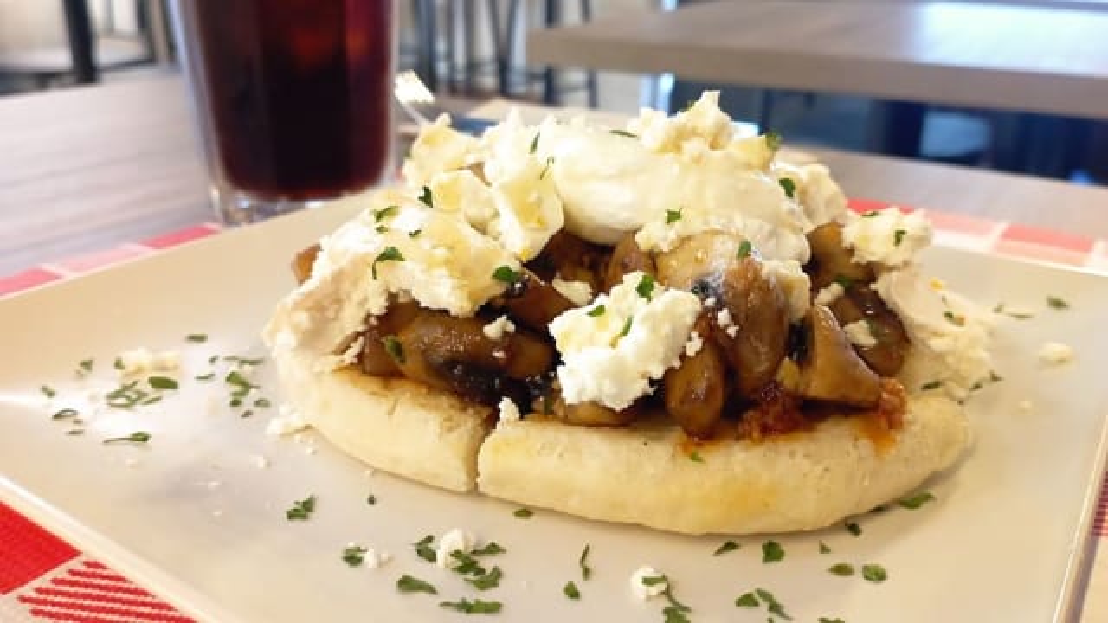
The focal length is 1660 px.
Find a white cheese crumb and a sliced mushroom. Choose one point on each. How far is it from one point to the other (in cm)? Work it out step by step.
White cheese crumb: pixel (622, 341), depth ≈ 31.9 cm
Sliced mushroom: pixel (470, 357), depth ≈ 34.7 cm
Gap in the image plane ≈ 3.1 cm
Depth gap = 34.7 - 31.9 = 2.8 cm
Straight-line distance = sqrt(gap in the image plane^2 + depth gap^2) = sqrt(3.1^2 + 2.8^2) = 4.2 cm
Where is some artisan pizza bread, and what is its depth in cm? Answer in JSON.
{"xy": [625, 457], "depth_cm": 33.5}
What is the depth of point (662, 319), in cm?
32.1
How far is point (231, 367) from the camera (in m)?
0.40
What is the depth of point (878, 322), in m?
0.37
